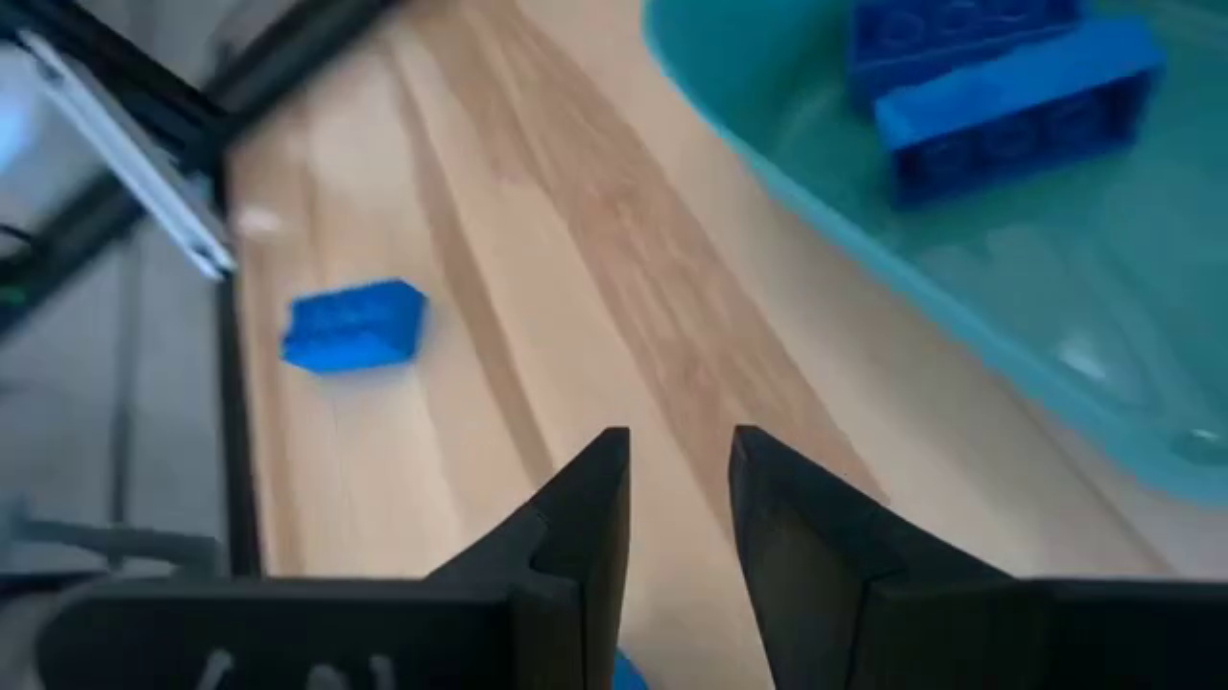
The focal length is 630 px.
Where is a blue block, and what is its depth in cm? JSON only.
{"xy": [355, 326], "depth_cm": 26.4}
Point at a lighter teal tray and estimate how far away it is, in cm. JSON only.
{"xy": [1063, 267], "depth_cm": 16.9}
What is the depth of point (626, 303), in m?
0.234
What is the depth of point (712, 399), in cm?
20.4
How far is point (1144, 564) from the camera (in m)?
0.143
